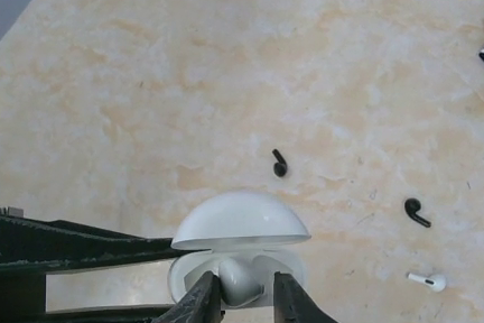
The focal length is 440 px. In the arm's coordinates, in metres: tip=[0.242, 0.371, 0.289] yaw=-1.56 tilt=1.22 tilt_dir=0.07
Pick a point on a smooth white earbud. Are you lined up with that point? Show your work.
Smooth white earbud: pixel (242, 288)
Where the gripper would land, going straight down: (250, 279)
Gap right in the picture ≈ -0.002 m
Gap up in the picture ≈ -0.004 m
Picture right, in the arm's axes = (cos(yaw), sin(yaw)) = (cos(-1.56), sin(-1.56)) = (0.011, -1.000)
Picture up, in the arm's axes = (-sin(yaw), cos(yaw)) = (1.000, 0.011)
Move = gap right × picture right + gap up × picture up = -0.002 × (0.011, -1.000) + (-0.004) × (1.000, 0.011) = (-0.004, 0.002) m
Target = tip + move = (0.242, 0.371) + (-0.004, 0.002) = (0.238, 0.373) m
Length of the move = √((-0.004)² + 0.002²) = 0.004 m
Lined up (within 0.02 m)? 0.004 < 0.02, so yes
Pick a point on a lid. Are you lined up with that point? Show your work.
Lid: pixel (236, 219)
Where the gripper would land, going straight down: (250, 279)
Gap right in the picture ≈ -0.003 m
Gap up in the picture ≈ 0.017 m
Picture right, in the arm's axes = (cos(yaw), sin(yaw)) = (cos(-1.56), sin(-1.56)) = (0.011, -1.000)
Picture up, in the arm's axes = (-sin(yaw), cos(yaw)) = (1.000, 0.011)
Move = gap right × picture right + gap up × picture up = -0.003 × (0.011, -1.000) + 0.017 × (1.000, 0.011) = (0.017, 0.003) m
Target = tip + move = (0.242, 0.371) + (0.017, 0.003) = (0.259, 0.374) m
Length of the move = √(0.017² + 0.003²) = 0.017 m
Lined up (within 0.02 m)? 0.017 < 0.02, so yes
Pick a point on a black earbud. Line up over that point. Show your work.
Black earbud: pixel (413, 205)
Where the gripper would land, going straight down: (250, 279)
Gap right in the picture ≈ 0.116 m
Gap up in the picture ≈ 0.123 m
Picture right, in the arm's axes = (cos(yaw), sin(yaw)) = (cos(-1.56), sin(-1.56)) = (0.011, -1.000)
Picture up, in the arm's axes = (-sin(yaw), cos(yaw)) = (1.000, 0.011)
Move = gap right × picture right + gap up × picture up = 0.116 × (0.011, -1.000) + 0.123 × (1.000, 0.011) = (0.124, -0.115) m
Target = tip + move = (0.242, 0.371) + (0.124, -0.115) = (0.366, 0.256) m
Length of the move = √(0.124² + (-0.115)²) = 0.169 m
Lined up already (within 0.02 m)? 0.169 ≥ 0.02, so no
